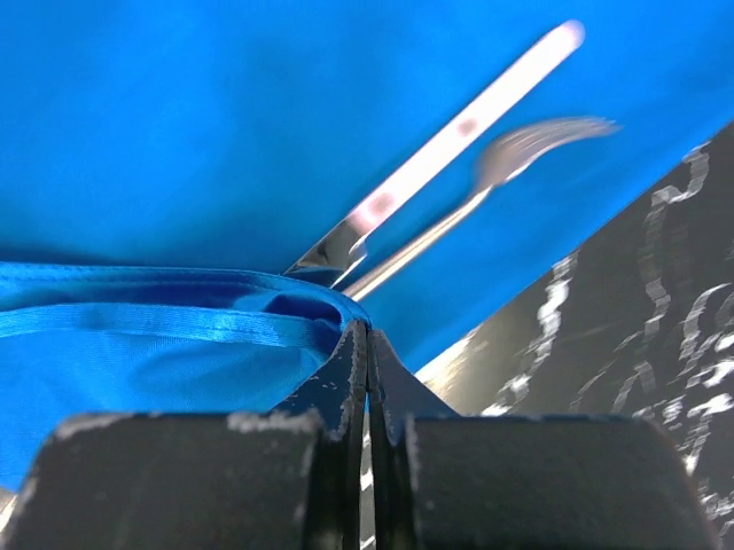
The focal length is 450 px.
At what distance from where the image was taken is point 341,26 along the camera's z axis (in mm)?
171

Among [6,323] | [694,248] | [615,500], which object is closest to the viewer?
[615,500]

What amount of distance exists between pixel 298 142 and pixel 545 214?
10.8cm

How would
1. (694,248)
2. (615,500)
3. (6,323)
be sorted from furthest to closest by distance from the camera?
(694,248)
(6,323)
(615,500)

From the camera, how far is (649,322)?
218 millimetres

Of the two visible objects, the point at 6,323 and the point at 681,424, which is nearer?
the point at 6,323

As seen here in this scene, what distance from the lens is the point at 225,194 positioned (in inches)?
6.90

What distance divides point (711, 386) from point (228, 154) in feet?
0.856

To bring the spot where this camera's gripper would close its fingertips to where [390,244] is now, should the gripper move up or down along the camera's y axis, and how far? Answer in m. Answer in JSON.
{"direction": "up", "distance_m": 0.034}

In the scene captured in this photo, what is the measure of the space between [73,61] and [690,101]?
0.813 feet

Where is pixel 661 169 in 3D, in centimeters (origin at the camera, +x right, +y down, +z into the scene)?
(12.7, -4.9, 19.6)

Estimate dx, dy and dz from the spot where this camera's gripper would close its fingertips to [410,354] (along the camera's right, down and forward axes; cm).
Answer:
(1.8, 1.3, 4.4)

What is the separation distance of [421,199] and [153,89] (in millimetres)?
110

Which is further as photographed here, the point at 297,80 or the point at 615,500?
the point at 297,80

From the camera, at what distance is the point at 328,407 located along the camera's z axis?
0.082m

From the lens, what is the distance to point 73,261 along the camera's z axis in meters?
0.171

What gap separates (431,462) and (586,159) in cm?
19.5

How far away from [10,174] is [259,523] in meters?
0.190

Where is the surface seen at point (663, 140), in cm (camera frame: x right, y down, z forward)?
(12.7, -6.1, 19.4)

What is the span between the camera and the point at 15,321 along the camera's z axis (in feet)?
0.531

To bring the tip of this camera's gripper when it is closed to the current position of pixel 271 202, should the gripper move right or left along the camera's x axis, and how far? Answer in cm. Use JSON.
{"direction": "left", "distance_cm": 3.8}

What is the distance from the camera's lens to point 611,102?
0.191 metres

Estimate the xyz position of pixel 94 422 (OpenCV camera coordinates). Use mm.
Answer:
(-21, 11, 33)

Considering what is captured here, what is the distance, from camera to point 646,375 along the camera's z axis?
22.3 cm

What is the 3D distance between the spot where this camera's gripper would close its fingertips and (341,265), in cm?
4.5

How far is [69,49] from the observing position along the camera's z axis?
0.520 ft

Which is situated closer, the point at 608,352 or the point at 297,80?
the point at 297,80
